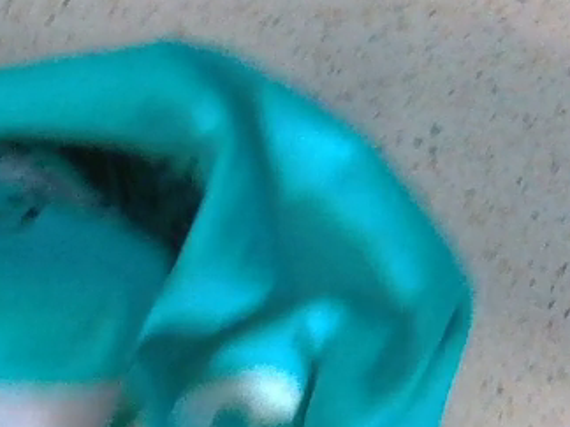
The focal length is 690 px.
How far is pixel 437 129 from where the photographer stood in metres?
0.283

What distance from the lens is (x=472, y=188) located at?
10.79 inches

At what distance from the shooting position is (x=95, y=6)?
30.9 cm

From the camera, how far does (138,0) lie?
30.9 cm

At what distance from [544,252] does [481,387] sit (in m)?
0.058

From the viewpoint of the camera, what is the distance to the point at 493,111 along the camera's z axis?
0.285m

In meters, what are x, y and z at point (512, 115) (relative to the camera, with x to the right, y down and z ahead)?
(0.090, -0.038, 0.284)

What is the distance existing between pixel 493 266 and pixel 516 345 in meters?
0.031

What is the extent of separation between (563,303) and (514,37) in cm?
11.2

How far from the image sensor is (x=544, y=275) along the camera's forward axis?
26.1 cm

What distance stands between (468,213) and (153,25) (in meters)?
0.154

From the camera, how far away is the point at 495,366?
0.822 ft

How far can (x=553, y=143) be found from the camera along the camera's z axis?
279 millimetres

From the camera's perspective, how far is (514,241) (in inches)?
10.48

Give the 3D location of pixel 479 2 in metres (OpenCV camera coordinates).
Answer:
(0.080, -0.087, 0.301)

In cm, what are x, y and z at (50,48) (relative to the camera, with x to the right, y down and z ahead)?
(-10.2, -7.1, 30.3)

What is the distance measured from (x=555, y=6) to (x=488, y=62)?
3.8 cm
